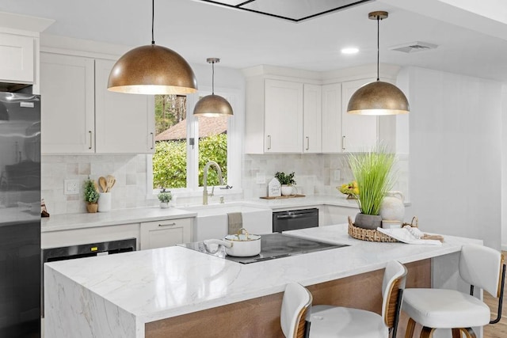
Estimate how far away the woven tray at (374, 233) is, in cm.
312.3
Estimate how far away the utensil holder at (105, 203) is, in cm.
450.4
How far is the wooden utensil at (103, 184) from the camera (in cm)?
455.9
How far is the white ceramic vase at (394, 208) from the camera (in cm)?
321.7
